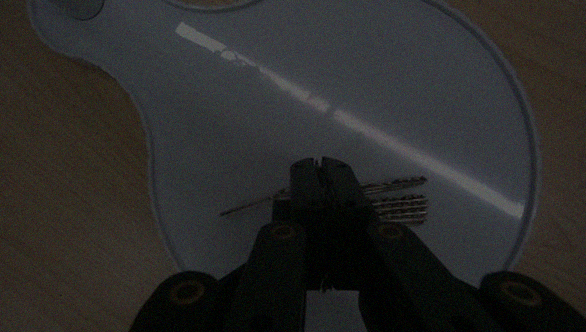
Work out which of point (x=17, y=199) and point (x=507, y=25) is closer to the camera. point (x=507, y=25)
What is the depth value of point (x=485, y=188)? approximately 12.6 centimeters
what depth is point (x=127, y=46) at approximately 14.4 centimeters
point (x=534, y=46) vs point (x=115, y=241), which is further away point (x=115, y=241)
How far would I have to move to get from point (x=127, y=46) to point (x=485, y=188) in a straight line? approximately 17.5 centimeters
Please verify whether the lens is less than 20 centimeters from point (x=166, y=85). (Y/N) Y
